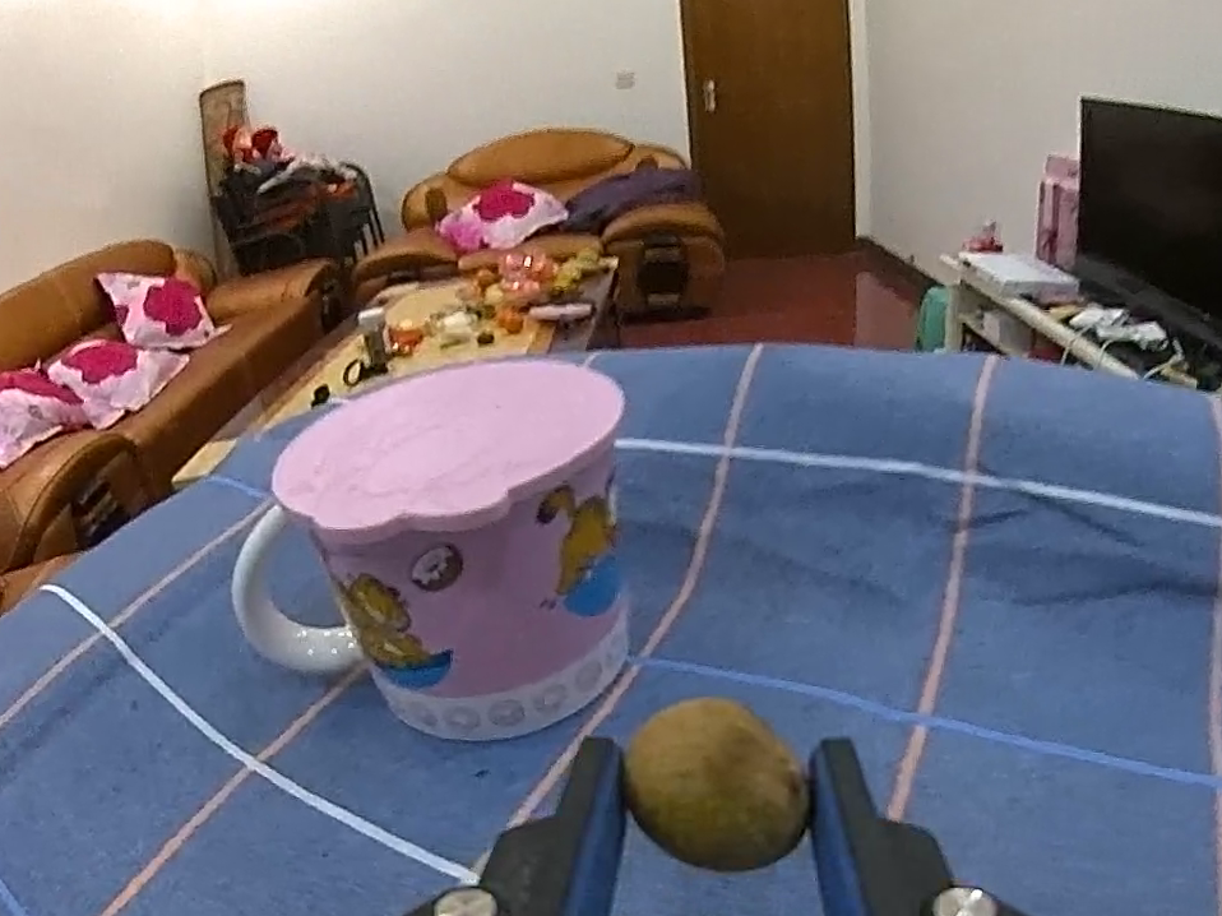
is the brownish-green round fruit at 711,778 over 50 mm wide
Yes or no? no
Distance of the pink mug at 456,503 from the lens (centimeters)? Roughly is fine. About 17 cm.
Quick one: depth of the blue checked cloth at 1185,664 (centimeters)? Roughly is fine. I'd say 21 cm.
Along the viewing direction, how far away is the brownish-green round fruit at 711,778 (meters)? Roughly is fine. That's 0.11 m.
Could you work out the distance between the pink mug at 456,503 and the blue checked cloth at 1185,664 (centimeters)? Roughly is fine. About 22 cm apart.
